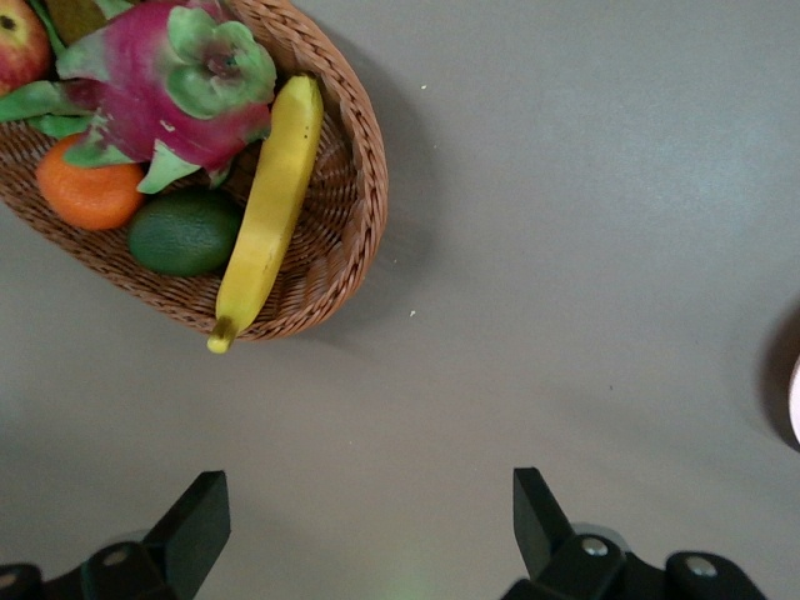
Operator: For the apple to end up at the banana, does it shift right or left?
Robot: right
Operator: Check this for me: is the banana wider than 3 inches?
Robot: no
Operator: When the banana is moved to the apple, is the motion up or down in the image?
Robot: up
